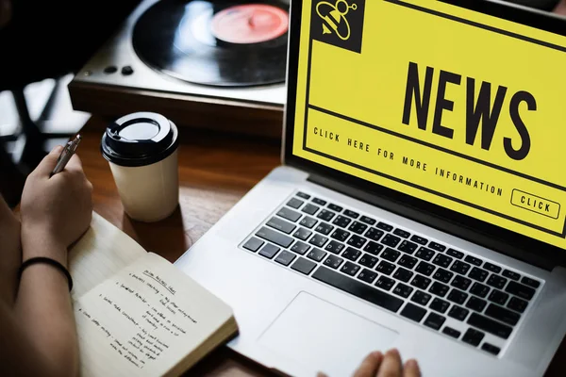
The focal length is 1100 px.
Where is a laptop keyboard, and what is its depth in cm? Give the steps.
Position in the image: (397, 270)
Endpoints: (264, 222), (519, 316)
Apparent span = √((519 - 264)² + (316 - 222)²) = 272 px
True span ≈ 26.6 cm
Distance from the camera = focal length · true span / apparent span = 1100 · 26.6 / 272 = 107.6 cm
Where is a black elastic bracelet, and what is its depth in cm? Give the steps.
Position in the image: (48, 263)
Endpoints: (26, 260), (70, 274)
Apparent span = √((70 - 26)² + (274 - 260)²) = 46 px
True span ≈ 4.4 cm
Distance from the camera = focal length · true span / apparent span = 1100 · 4.4 / 46 = 105.2 cm
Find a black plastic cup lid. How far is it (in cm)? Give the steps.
Position in the image: (139, 139)
Endpoints: (100, 146), (177, 132)
Apparent span = √((177 - 100)² + (146 - 132)²) = 78 px
True span ≈ 7.9 cm
Distance from the camera = focal length · true span / apparent span = 1100 · 7.9 / 78 = 111.4 cm
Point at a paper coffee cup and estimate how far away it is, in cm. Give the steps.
Position in the image: (144, 164)
Endpoints: (134, 113), (155, 221)
Apparent span = √((155 - 134)² + (221 - 113)²) = 110 px
True span ≈ 11.2 cm
Distance from the camera = focal length · true span / apparent span = 1100 · 11.2 / 110 = 112.0 cm
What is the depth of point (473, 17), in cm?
102.2
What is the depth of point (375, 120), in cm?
111.4
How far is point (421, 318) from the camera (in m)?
1.037
